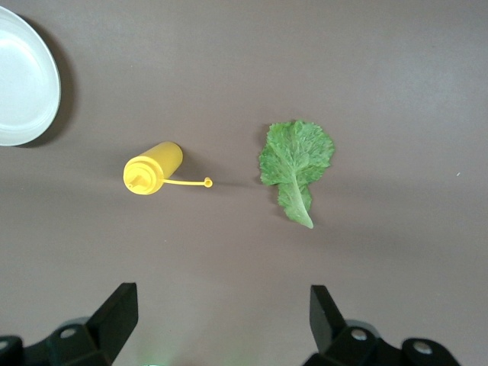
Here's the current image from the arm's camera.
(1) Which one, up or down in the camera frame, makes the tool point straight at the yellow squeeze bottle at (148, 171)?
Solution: up
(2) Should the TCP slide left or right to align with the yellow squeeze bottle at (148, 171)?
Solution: left
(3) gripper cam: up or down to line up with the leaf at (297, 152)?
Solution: up
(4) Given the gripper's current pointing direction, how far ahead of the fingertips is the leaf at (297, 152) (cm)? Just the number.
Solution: 31.0
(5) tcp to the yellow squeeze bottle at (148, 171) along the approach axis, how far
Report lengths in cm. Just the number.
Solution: 18.4
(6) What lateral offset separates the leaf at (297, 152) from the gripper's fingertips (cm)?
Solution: right: 9.5
